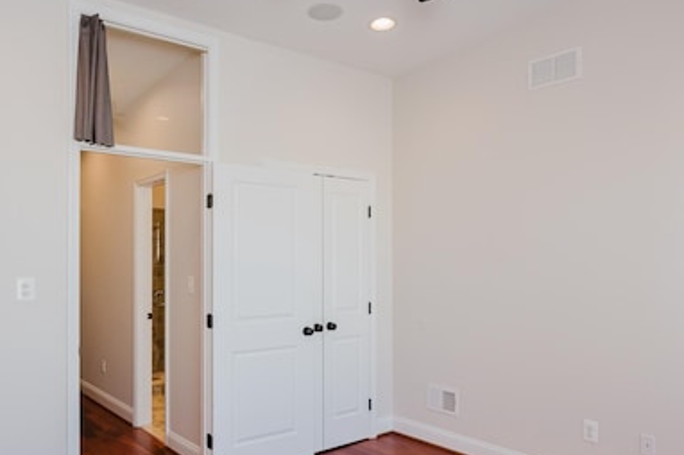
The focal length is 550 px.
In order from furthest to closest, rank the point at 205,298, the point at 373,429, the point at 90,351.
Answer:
the point at 90,351 → the point at 373,429 → the point at 205,298

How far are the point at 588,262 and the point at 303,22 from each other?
242 cm

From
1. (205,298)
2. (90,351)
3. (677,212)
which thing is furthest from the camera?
(90,351)

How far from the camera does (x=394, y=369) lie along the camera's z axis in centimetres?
470

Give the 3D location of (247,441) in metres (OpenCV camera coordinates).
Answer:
(-0.64, 1.47, 3.71)

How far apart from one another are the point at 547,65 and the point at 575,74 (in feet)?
0.73

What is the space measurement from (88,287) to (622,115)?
5.23 metres

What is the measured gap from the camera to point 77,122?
3176mm

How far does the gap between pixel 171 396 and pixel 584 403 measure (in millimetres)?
3016

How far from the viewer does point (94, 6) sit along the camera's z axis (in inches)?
132

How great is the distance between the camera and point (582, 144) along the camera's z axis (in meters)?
3.51

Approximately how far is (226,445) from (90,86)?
7.84 feet

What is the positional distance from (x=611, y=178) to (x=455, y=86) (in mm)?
1452

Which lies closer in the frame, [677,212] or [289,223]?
[677,212]

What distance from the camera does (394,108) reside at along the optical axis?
487 cm

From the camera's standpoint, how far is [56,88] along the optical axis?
10.4 ft

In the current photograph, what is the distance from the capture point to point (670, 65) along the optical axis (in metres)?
3.14

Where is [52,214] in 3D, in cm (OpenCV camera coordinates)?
(-163, -7, 311)

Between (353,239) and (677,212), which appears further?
(353,239)

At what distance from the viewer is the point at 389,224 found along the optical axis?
4.81 metres

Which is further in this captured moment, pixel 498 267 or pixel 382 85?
pixel 382 85

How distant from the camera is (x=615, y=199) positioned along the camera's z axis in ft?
11.0

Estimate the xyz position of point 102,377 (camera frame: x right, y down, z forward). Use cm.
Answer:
(-240, 151, 547)
